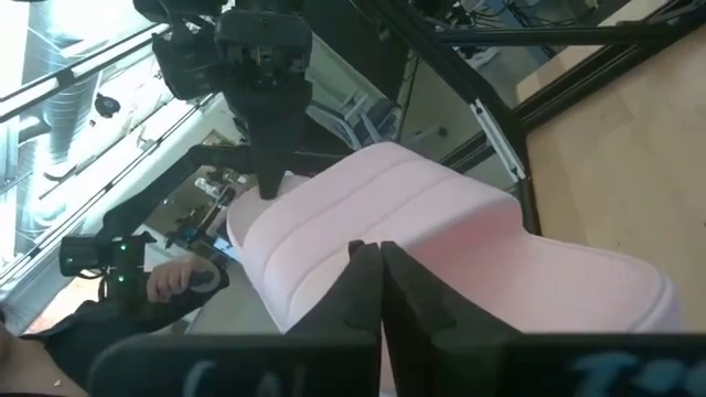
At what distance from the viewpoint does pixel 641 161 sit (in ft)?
1.340

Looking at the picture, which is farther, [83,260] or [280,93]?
[83,260]

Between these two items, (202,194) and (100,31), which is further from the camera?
(202,194)

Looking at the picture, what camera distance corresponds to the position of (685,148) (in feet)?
1.229

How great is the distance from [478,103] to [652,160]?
0.264 meters

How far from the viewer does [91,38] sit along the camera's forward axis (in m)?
2.546

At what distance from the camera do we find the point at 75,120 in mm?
3196

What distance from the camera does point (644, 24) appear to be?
1.605 feet

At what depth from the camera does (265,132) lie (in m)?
0.273

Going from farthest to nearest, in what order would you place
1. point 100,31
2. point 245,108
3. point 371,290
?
1. point 100,31
2. point 245,108
3. point 371,290

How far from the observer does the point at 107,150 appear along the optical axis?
3625mm

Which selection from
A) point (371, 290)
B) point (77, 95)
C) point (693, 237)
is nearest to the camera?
point (371, 290)

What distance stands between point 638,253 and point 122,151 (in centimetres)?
432.0

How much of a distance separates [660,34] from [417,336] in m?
0.641

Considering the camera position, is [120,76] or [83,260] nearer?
[83,260]

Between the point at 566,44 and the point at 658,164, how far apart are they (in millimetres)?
230

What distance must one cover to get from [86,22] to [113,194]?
5.737ft

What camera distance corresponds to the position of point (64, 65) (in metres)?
2.347

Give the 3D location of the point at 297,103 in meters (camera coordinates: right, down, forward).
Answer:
(-0.042, -0.072, 0.272)

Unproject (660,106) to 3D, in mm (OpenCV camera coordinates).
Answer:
(379, -113, 433)

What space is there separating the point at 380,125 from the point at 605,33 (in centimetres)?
241.1

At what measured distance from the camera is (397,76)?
328.8cm

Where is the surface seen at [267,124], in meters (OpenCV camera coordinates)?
(-0.064, -0.056, 0.272)
